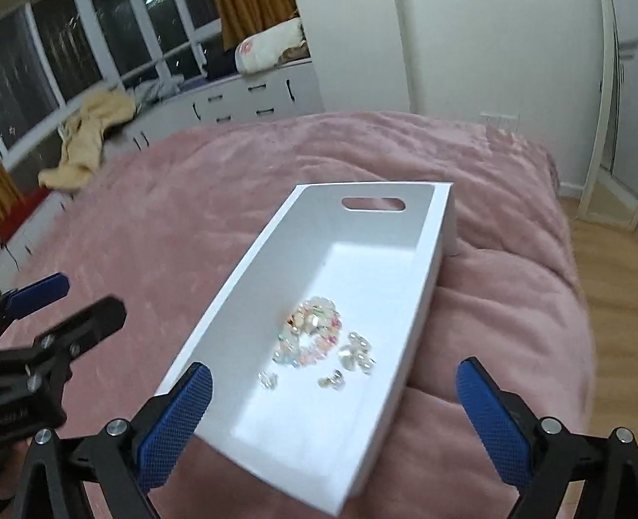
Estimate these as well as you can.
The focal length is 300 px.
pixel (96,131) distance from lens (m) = 1.502
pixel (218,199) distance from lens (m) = 0.582
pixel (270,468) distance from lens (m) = 0.149
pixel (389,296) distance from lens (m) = 0.324
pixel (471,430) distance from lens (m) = 0.188
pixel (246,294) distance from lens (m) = 0.290
